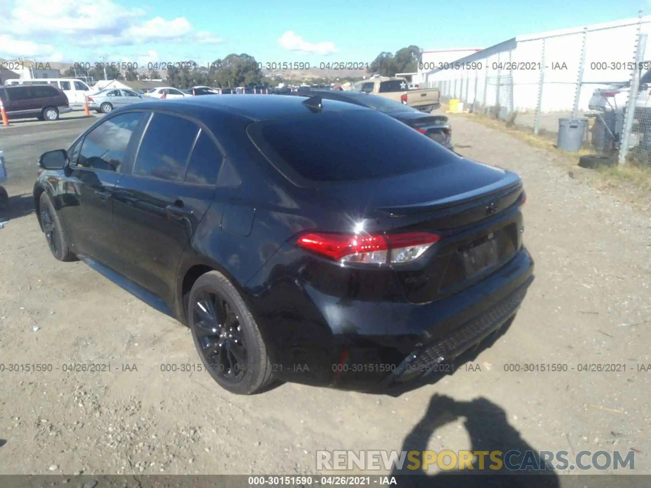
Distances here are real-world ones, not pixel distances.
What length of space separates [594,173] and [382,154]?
7513mm

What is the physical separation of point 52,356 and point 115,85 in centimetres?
4358

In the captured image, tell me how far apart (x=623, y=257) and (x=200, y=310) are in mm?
4336

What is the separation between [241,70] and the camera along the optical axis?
2222 inches

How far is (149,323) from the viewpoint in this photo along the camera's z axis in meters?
4.07

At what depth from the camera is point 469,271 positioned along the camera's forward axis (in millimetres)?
2709

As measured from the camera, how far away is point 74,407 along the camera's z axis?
10.1 ft

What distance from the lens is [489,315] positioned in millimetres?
2840

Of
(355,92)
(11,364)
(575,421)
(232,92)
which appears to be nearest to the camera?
(575,421)

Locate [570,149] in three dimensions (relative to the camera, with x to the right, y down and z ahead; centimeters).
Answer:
(561, -217, 1154)

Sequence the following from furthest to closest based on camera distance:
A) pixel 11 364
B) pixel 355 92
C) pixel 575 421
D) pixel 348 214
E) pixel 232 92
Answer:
pixel 232 92, pixel 355 92, pixel 11 364, pixel 575 421, pixel 348 214

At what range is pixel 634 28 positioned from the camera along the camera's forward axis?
59.3ft

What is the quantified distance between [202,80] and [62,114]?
113 ft

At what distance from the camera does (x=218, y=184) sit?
296 cm

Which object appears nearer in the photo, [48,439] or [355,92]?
[48,439]

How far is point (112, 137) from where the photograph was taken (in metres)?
4.07

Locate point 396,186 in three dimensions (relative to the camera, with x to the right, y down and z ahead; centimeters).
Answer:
(38, -31, 271)

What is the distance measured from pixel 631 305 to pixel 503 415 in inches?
78.5

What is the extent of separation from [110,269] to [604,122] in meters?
10.6

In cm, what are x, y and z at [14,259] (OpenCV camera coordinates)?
(-340, 17, 550)

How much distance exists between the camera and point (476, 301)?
8.93 ft

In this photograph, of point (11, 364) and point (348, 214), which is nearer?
point (348, 214)

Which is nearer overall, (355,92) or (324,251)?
(324,251)
